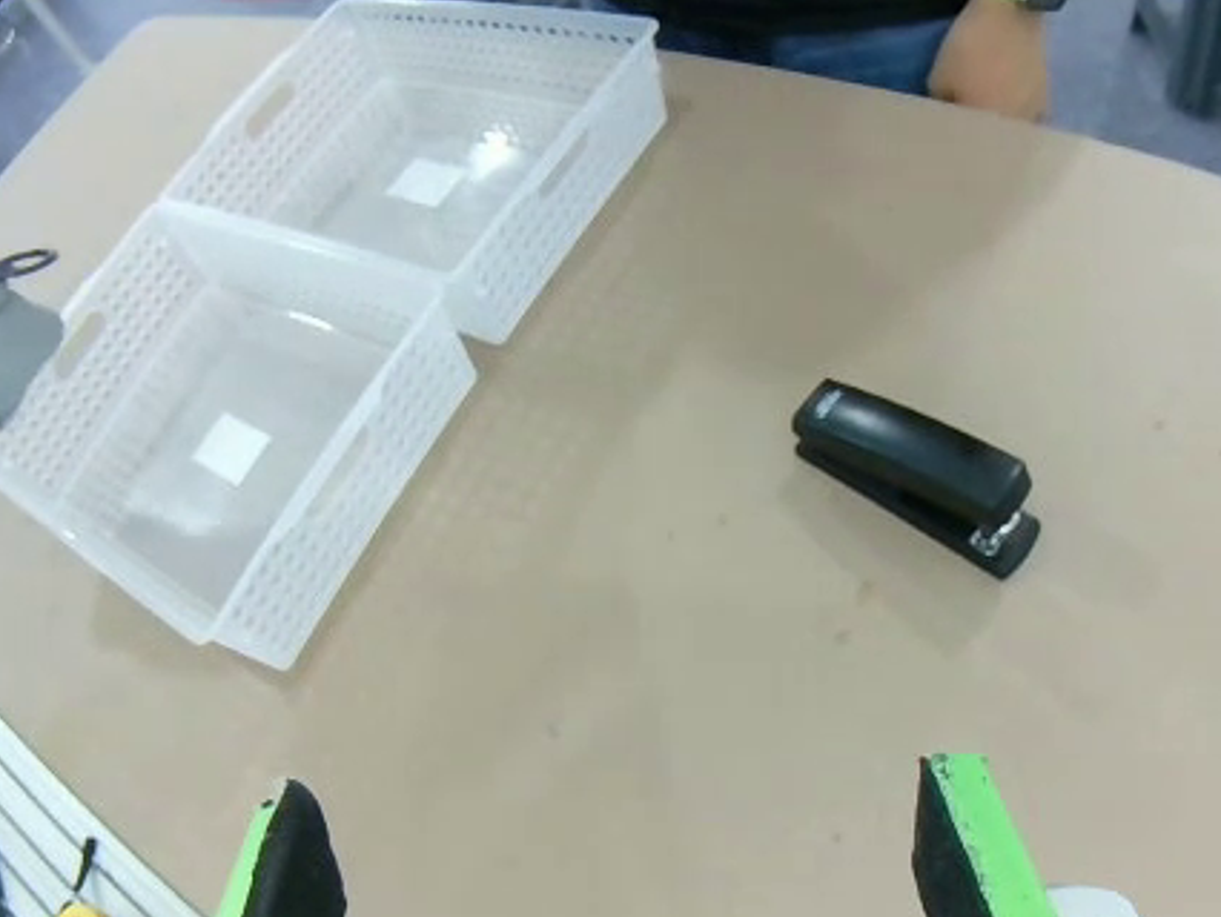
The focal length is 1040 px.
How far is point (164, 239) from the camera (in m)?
0.604
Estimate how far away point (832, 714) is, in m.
0.440
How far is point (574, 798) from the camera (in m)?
0.446
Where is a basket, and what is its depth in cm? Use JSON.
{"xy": [442, 136], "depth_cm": 65.6}
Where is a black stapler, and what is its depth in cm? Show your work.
Position in the image: (932, 474)
Endpoints: (809, 397), (1036, 535)
Size in pixels = √((1036 − 809)² + (535 − 397)²) = 266 px
Actual size ≈ 11.8 cm
Distance = focal length × actual size / size in pixels = 1040 × 11.8 / 266 = 46.1 cm
